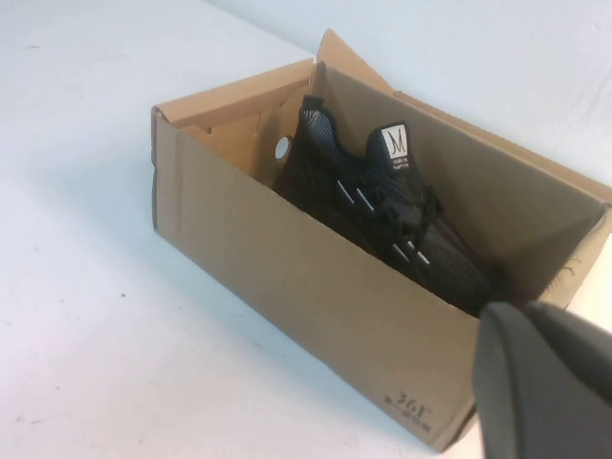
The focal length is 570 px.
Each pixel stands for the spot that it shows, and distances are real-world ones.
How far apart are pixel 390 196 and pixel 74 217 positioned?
290 millimetres

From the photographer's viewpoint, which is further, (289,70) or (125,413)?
(289,70)

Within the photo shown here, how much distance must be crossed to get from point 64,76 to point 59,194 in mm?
265

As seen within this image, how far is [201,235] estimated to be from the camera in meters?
0.480

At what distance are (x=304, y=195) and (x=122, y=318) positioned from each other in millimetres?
205

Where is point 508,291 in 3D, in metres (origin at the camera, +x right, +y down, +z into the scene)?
(0.201, 0.053, 0.554)

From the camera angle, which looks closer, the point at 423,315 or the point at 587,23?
the point at 423,315

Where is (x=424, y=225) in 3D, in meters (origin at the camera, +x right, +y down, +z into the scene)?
(0.108, -0.009, 0.492)

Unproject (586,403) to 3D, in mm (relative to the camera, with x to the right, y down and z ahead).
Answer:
(39, 23, 78)

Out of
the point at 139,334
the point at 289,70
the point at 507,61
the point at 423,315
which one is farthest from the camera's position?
the point at 507,61

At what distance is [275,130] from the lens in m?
0.595

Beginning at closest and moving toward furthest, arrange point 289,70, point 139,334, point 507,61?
point 139,334 → point 289,70 → point 507,61

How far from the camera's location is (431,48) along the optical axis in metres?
0.826

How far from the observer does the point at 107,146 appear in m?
0.639

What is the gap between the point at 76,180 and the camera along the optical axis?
0.582 m

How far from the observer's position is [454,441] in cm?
38.1

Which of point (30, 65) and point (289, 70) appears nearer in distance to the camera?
point (289, 70)

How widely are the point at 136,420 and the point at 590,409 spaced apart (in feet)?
1.163

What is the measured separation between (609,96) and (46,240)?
25.51 inches

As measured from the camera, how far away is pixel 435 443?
0.392 meters

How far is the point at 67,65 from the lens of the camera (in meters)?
0.780

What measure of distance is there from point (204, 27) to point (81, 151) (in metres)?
0.440

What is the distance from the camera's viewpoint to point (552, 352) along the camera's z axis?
3.68 inches
